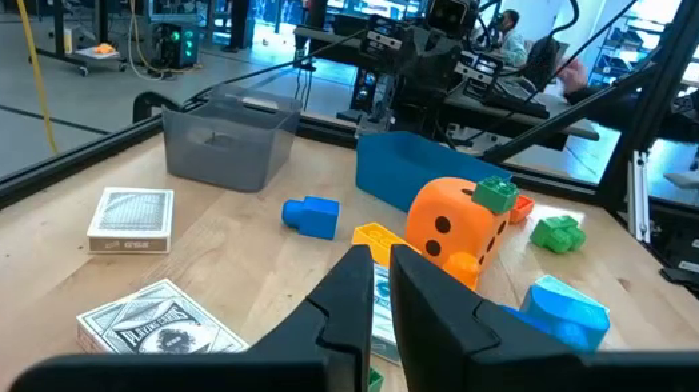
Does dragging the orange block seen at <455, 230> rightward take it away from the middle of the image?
yes
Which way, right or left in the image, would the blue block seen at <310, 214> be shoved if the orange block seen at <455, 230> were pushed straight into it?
left
